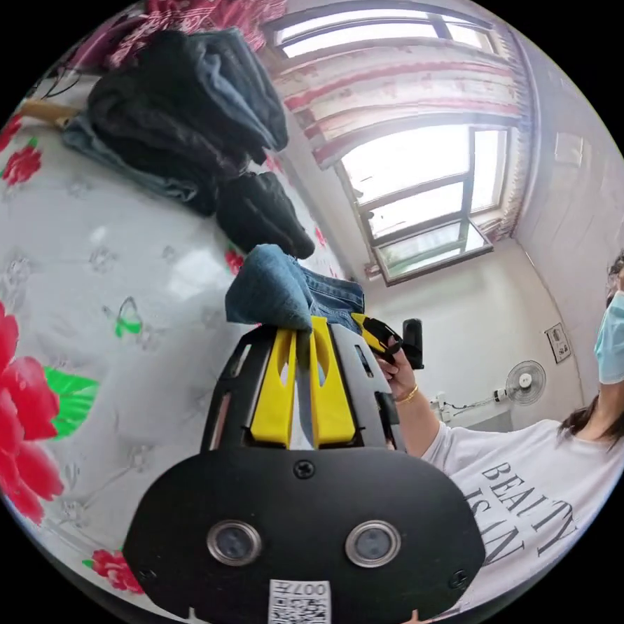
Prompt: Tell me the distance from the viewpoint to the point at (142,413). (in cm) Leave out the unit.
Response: 14.8

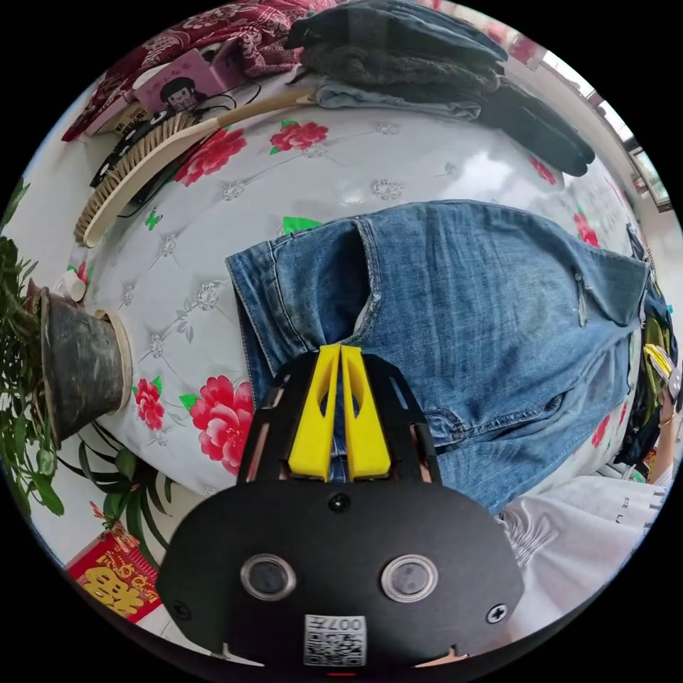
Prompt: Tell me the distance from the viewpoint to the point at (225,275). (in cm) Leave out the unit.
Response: 21.0

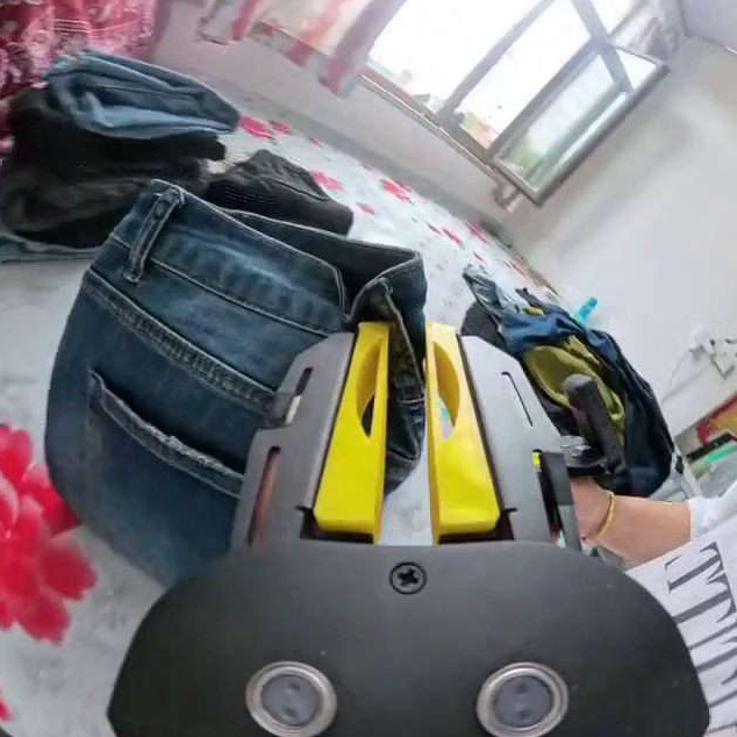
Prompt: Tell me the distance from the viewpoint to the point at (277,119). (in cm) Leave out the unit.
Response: 129.9

